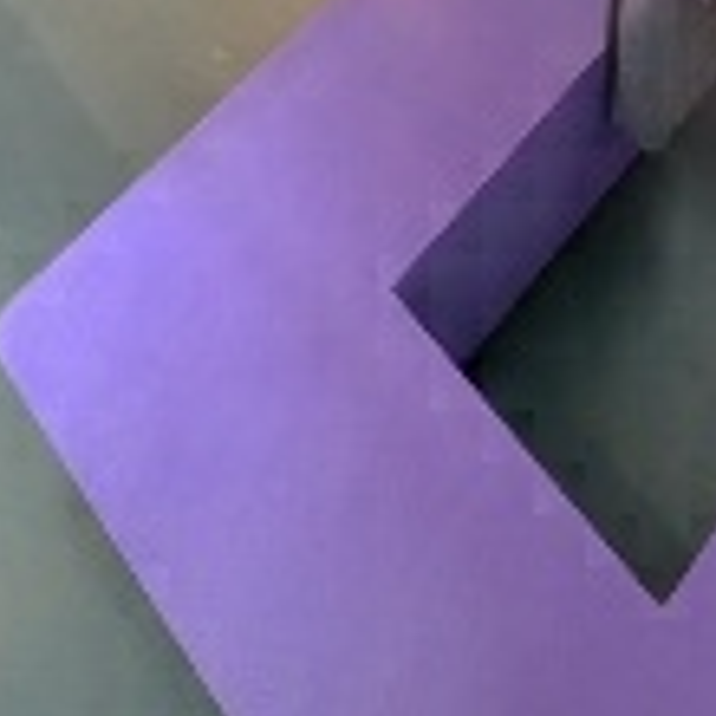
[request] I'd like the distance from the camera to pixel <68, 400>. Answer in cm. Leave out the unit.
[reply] 12.5
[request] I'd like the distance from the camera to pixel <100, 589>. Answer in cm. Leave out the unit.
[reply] 14.2
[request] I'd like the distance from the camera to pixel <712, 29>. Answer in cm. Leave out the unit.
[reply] 13.3
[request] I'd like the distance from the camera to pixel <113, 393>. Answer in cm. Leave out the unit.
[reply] 12.5
